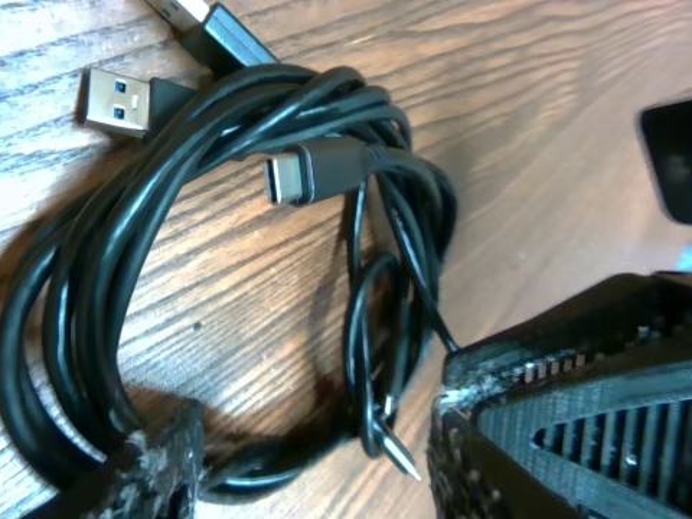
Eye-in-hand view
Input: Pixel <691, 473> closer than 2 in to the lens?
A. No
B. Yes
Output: A
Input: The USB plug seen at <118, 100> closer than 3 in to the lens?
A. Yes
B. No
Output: B
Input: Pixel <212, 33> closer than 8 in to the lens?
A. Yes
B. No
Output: A
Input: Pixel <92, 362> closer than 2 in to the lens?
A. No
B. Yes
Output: A
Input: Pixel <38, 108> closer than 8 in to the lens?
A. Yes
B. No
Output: A
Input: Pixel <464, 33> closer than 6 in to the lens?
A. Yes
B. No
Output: B
